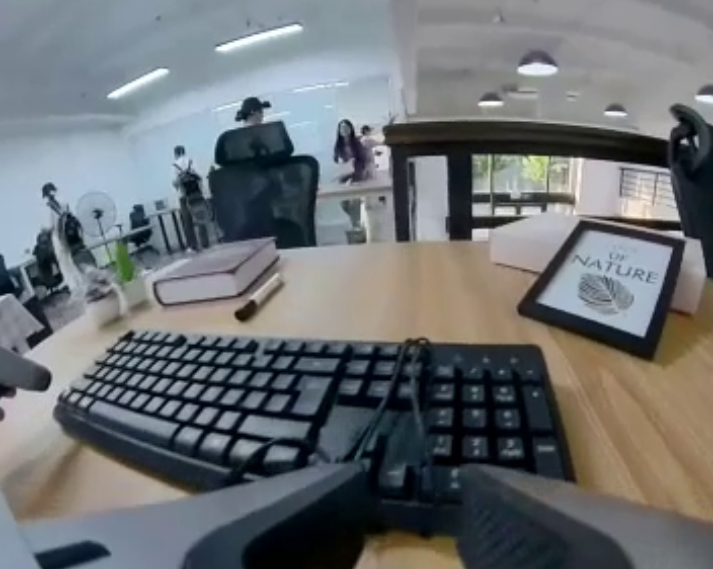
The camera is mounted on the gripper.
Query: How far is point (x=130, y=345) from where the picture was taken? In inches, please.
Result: 11.4 in
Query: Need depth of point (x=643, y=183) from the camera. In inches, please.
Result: 196.1 in
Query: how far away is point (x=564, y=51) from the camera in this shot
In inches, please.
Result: 159.7 in
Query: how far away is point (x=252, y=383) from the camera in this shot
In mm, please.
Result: 211 mm
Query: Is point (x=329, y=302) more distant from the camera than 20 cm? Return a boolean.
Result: true
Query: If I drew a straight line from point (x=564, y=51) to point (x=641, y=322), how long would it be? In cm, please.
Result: 669.3 cm
